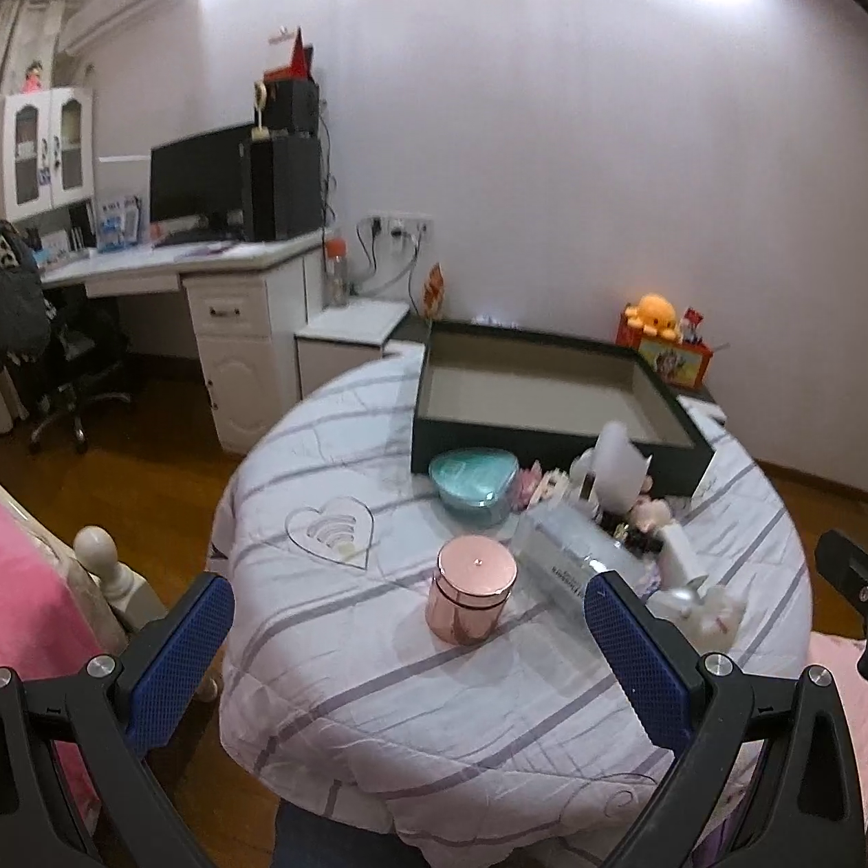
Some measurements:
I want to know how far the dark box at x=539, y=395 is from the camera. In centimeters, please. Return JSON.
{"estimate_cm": 47.5}
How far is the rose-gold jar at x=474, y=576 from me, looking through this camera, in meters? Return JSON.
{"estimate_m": 0.216}
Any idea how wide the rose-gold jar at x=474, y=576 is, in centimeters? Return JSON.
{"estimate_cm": 4.1}
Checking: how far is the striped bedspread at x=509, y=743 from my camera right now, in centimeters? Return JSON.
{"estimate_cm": 18.1}
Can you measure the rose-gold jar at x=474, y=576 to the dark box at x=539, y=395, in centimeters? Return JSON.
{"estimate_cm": 31.4}
